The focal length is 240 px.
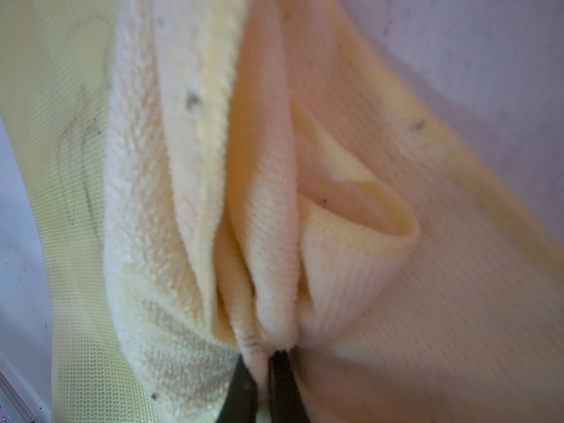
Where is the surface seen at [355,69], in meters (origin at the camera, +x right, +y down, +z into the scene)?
(0.020, -0.036, 0.066)

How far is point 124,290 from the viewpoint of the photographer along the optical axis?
0.077m

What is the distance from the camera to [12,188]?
0.196 meters

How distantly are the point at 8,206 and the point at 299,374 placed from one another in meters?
0.304

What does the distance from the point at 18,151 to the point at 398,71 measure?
255mm

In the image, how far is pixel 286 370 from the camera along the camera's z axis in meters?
0.079

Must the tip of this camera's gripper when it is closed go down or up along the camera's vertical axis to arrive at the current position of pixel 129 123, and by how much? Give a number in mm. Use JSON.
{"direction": "up", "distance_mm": 71}

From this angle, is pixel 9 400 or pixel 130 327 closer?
pixel 130 327

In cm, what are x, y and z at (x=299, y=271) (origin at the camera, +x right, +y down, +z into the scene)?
(0.5, 1.8, 7.7)

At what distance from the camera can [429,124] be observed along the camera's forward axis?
0.065 m

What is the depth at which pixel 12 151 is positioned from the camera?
0.584 feet

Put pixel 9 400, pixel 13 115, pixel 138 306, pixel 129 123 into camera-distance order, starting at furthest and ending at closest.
pixel 9 400, pixel 13 115, pixel 138 306, pixel 129 123

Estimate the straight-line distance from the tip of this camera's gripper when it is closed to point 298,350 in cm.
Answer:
0.7

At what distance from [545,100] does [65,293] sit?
0.884 ft

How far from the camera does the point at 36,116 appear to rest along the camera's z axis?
0.143m

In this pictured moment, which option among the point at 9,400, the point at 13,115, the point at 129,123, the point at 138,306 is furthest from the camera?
the point at 9,400

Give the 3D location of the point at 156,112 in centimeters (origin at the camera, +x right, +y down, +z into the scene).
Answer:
(-3.1, -2.3, 5.6)

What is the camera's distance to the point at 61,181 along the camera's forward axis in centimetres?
14.6

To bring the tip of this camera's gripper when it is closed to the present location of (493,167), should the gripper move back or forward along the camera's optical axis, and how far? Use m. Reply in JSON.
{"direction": "back", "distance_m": 0.034}

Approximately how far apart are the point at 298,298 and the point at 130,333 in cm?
6.2

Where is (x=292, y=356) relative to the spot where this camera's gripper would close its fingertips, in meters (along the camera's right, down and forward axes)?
(0.004, 0.004, 0.003)

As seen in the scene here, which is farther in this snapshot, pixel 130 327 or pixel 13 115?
pixel 13 115

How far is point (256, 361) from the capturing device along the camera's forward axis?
7.3 cm

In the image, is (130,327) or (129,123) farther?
(130,327)

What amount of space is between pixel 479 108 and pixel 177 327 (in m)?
0.106

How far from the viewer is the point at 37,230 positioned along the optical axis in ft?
0.608
